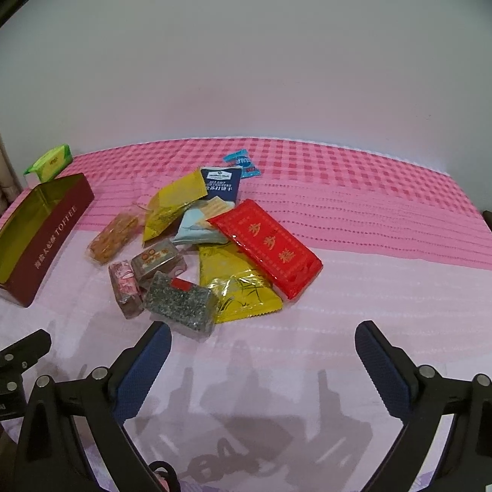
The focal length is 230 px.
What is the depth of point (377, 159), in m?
0.42
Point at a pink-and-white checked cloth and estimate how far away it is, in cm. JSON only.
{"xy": [271, 404], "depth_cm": 15.2}
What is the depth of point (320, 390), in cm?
15.8
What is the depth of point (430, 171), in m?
0.42
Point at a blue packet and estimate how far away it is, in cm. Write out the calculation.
Pixel: (221, 181)
Edge pixels: (205, 184), (239, 183)
Size in pixels = √((239 - 205)² + (184 - 183)²) = 34 px
True size ≈ 4.0 cm
Distance = focal length × true size / size in pixels = 230 × 4.0 / 34 = 27.1 cm
